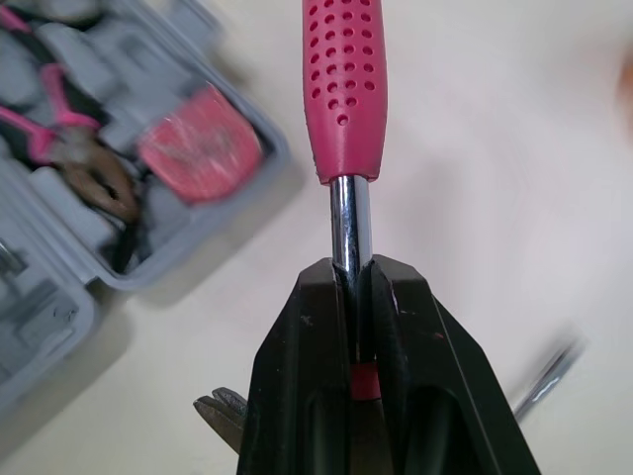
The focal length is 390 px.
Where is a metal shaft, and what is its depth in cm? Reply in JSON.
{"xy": [348, 190], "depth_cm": 9.8}
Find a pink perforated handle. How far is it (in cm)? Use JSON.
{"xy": [343, 37], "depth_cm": 10.1}
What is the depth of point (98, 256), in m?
0.183
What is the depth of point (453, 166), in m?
0.236
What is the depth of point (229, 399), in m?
0.097
